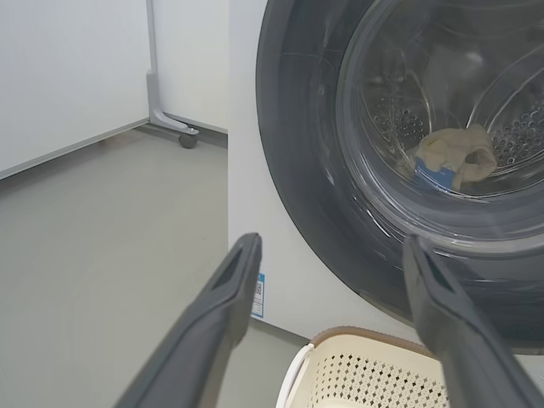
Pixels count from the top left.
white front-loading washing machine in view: Y
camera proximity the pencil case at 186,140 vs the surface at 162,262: no pencil case in view
